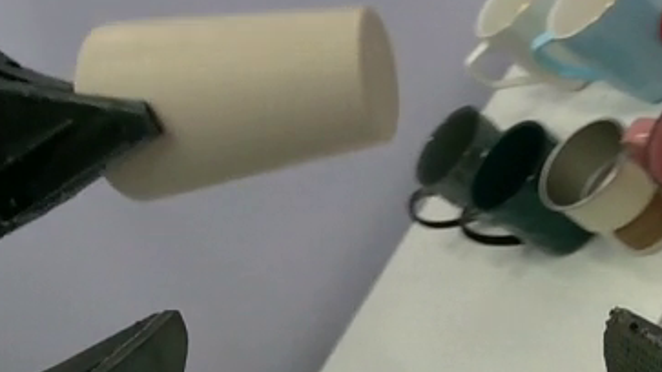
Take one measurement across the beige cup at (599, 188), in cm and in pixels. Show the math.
Physical size ≈ 10.1 cm
Endpoints: (566, 141), (645, 253)
Size in pixels = √((645 - 566)² + (253 - 141)²) = 137 px
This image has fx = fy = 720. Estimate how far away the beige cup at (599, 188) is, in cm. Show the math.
Distance from the camera = focal length × physical size / size in pixels = 720 × 10.1 / 137 = 53.1 cm
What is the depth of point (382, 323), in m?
0.799
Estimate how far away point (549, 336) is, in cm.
57.3
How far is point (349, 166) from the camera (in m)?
0.862
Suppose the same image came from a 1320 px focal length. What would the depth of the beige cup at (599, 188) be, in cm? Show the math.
Distance from the camera = focal length × physical size / size in pixels = 1320 × 10.1 / 137 = 97.3 cm
